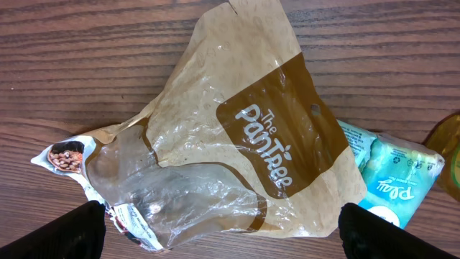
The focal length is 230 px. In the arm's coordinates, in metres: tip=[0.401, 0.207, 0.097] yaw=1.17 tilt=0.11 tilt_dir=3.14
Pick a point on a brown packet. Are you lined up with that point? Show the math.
Brown packet: at (228, 160)
Where the gripper would land: (231, 162)
Gap right in the image ≈ -0.001 m
Gap up in the image ≈ 0.001 m
Image right, in the arm's axes = (cos(yaw), sin(yaw)) = (cos(1.17), sin(1.17)) = (0.390, 0.921)
Image up, in the arm's axes = (-sin(yaw), cos(yaw)) = (-0.921, 0.390)
Move = gap right × image right + gap up × image up = -0.001 × (0.390, 0.921) + 0.001 × (-0.921, 0.390) = (-0.001, -0.001) m
Goal = tip + move = (0.401, 0.207) + (-0.001, -0.001) = (0.400, 0.206) m
Distance to move = √((-0.001)² + (-0.001)²) = 0.001 m
Lined up (within 0.02 m)? 0.001 < 0.02, so yes
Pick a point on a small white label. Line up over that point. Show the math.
Small white label: at (130, 218)
Where the gripper would land: (231, 162)
Gap right in the image ≈ -0.082 m
Gap up in the image ≈ -0.065 m
Image right, in the arm's axes = (cos(yaw), sin(yaw)) = (cos(1.17), sin(1.17)) = (0.390, 0.921)
Image up, in the arm's axes = (-sin(yaw), cos(yaw)) = (-0.921, 0.390)
Move = gap right × image right + gap up × image up = -0.082 × (0.390, 0.921) + (-0.065) × (-0.921, 0.390) = (0.028, -0.101) m
Goal = tip + move = (0.401, 0.207) + (0.028, -0.101) = (0.429, 0.106) m
Distance to move = √(0.028² + (-0.101)²) = 0.105 m
Lined up already (within 0.02 m)? 0.105 ≥ 0.02, so no
